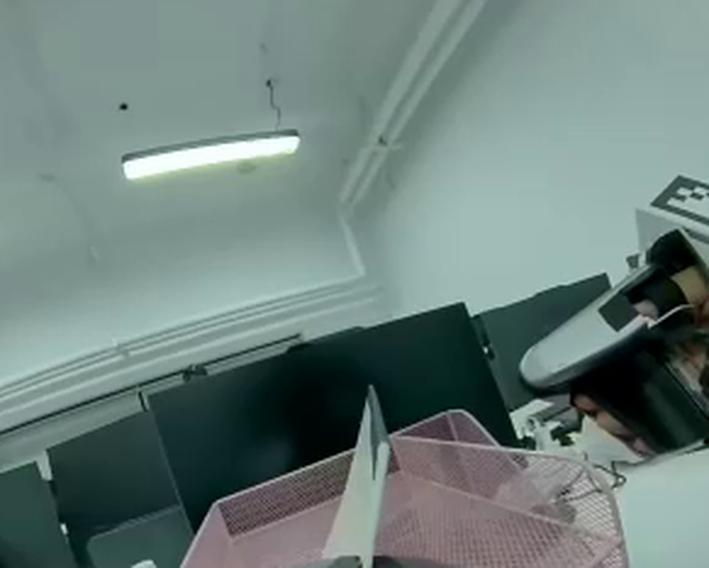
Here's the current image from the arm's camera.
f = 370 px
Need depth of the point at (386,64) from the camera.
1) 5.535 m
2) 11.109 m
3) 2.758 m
3
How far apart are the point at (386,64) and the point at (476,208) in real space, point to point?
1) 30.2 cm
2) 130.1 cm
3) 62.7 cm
2
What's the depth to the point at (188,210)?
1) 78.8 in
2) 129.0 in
2
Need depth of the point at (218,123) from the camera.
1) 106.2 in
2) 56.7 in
1
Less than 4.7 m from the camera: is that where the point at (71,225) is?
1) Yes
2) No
1
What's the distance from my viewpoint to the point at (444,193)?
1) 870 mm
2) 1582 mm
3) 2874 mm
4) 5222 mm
3
